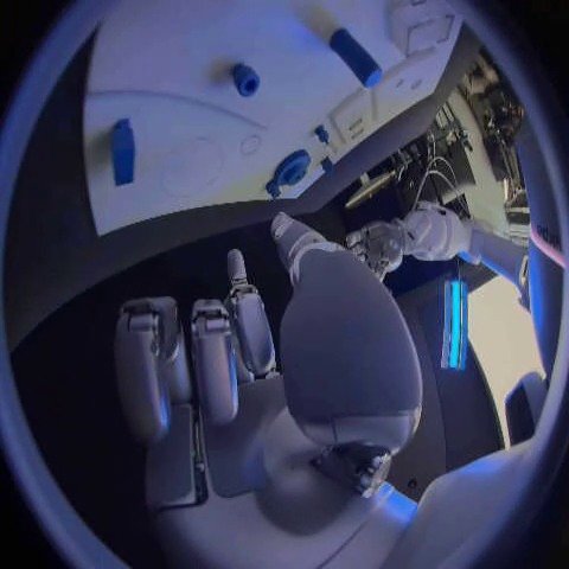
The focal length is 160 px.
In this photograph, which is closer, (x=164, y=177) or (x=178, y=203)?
(x=164, y=177)

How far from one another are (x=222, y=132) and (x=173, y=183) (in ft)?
0.192

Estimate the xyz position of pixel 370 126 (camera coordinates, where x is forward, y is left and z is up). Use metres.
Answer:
(0.207, -0.164, 0.229)

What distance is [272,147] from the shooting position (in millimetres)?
163

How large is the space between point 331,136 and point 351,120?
39 millimetres

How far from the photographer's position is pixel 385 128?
244 mm

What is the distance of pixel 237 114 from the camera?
99 mm

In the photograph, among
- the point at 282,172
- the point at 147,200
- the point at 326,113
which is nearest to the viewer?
the point at 147,200

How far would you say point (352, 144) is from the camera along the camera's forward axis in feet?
0.819

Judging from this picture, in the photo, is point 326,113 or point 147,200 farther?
point 326,113

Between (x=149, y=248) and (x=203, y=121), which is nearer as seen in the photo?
(x=203, y=121)

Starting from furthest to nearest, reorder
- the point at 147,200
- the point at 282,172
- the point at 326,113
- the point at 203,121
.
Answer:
1. the point at 282,172
2. the point at 326,113
3. the point at 147,200
4. the point at 203,121

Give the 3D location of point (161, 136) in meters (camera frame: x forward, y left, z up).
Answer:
(0.074, 0.081, 0.081)

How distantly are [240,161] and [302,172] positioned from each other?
11.0 cm

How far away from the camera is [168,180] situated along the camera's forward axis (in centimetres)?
11.2

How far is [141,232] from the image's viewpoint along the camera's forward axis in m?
0.145

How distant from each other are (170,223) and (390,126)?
0.457m

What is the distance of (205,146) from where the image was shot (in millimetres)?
109

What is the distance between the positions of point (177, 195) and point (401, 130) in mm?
531

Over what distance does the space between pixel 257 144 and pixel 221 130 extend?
5.1 cm

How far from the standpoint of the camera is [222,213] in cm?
25.4

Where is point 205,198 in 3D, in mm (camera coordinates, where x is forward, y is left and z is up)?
(175, 91, 85)

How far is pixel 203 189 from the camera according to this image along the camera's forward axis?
0.514ft
